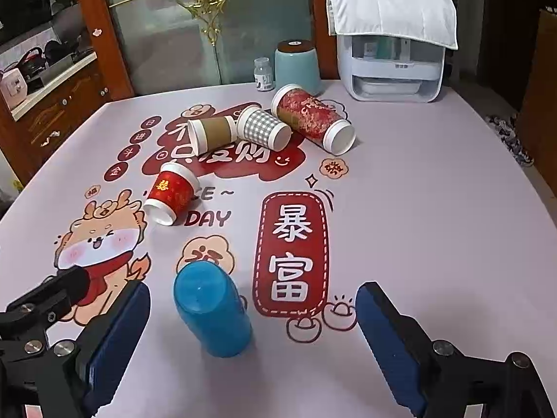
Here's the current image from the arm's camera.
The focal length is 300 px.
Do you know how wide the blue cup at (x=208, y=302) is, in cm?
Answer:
5.5 cm
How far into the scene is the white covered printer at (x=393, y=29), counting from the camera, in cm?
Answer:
50.9 cm
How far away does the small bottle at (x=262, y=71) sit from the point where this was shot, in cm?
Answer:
74.4 cm
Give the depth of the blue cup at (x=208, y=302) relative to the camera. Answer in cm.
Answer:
25.2 cm
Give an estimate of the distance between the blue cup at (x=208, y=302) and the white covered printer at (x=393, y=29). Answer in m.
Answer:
0.627 m
